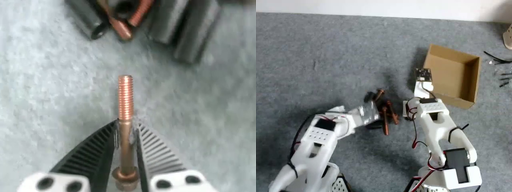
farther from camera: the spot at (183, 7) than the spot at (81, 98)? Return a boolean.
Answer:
False
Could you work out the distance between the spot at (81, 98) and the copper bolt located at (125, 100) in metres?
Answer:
Approx. 0.052 m.
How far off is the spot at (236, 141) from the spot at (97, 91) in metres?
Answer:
Approx. 0.105 m.
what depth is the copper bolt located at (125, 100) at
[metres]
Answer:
Approx. 0.119 m.
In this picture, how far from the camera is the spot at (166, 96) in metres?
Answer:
Approx. 0.128 m.
